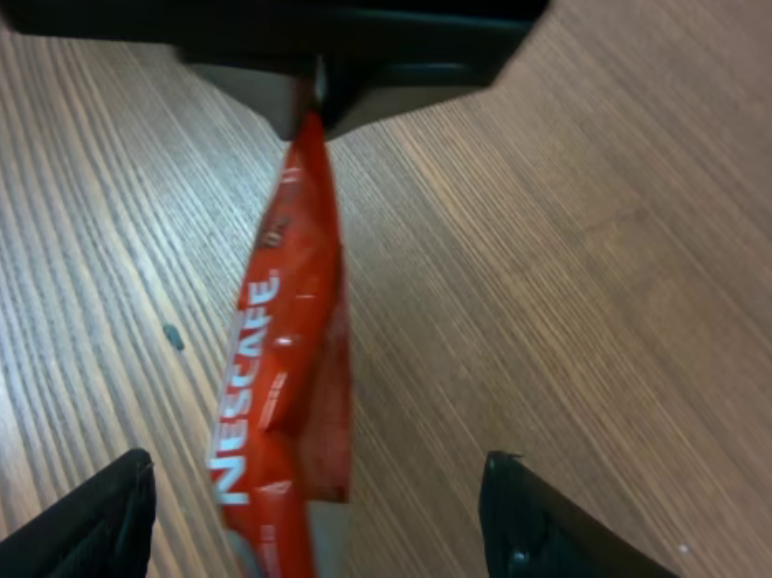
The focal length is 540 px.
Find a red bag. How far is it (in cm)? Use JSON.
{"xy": [280, 461], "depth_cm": 9.2}
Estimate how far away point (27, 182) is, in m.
0.25
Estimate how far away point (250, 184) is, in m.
0.26
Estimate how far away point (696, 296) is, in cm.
26.4
